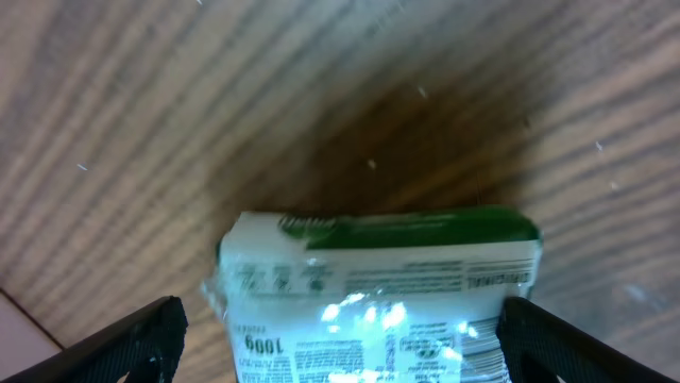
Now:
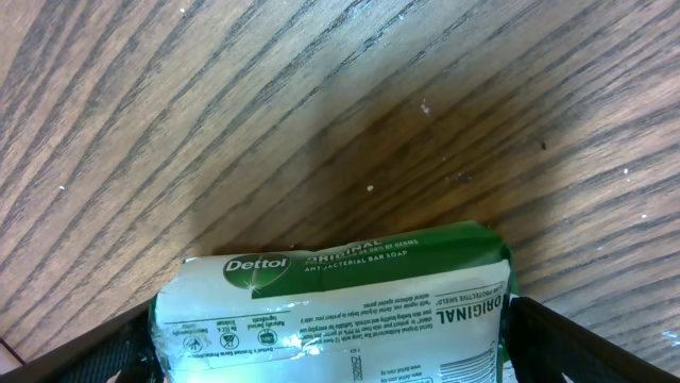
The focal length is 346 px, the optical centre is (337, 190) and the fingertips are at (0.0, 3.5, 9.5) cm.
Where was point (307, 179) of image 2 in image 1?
[314, 156]
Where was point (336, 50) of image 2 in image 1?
[340, 38]
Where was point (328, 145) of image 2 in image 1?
[333, 125]
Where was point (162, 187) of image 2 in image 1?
[179, 166]
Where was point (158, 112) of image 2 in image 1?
[175, 96]
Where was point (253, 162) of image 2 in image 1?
[264, 142]
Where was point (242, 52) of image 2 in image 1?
[254, 40]
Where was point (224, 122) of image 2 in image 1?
[237, 105]
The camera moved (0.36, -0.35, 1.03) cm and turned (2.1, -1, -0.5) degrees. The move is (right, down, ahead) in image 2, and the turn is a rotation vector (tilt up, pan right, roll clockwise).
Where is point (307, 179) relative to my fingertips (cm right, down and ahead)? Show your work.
Match in image 1: (314, 156)
Lens distortion: small
Corrected for the turn = (314, 156) rotated by (-2.1, 1, 0.5) degrees = (320, 169)
Disparity in x = 320 − 307 = 13 px
Pixels from centre = 320 − 337 = -17 px
Depth = (focal length × move right − pixels from centre × move ahead) ÷ disparity = (346 × 0.36 − (-17) × 1.03) ÷ 13 = (124.56 − (-17.51)) ÷ 13 = 142.07 ÷ 13 = 10.9 cm
Right of the camera = (x − centre x) × depth ÷ focal length = (307 − 337) × 10.9 ÷ 346 = -0.9 cm
Down from the camera = (y − centre y) × depth ÷ focal length = (179 − 190) × 10.9 ÷ 346 = -0.3 cm
Offset = (right, down, depth) − fingertips = (-0.9, -0.3, 10.9) − (0.0, 3.5, 9.5) = (-0.9, -3.8, 1.4) cm
Would the fingertips close on that exact spot? no
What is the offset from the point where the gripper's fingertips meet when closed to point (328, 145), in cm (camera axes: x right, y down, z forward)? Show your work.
Match in image 1: (333, 125)
Lens distortion: small
Corrected for the turn = (333, 125) rotated by (-2.1, 1, 0.5) degrees = (340, 138)
Disparity in x = 340 − 328 = 12 px
Pixels from centre = 340 − 337 = 3 px
Depth = (focal length × move right − pixels from centre × move ahead) ÷ disparity = (346 × 0.36 − 3 × 1.03) ÷ 12 = (124.56 − 3.09) ÷ 12 = 121.47 ÷ 12 = 10.1 cm
Right of the camera = (x − centre x) × depth ÷ focal length = (328 − 337) × 10.1 ÷ 346 = -0.3 cm
Down from the camera = (y − centre y) × depth ÷ focal length = (145 − 190) × 10.1 ÷ 346 = -1.3 cm
Offset = (right, down, depth) − fingertips = (-0.3, -1.3, 10.1) − (0.0, 3.5, 9.5) = (-0.3, -4.8, 0.6) cm
Would the fingertips close on that exact spot? no
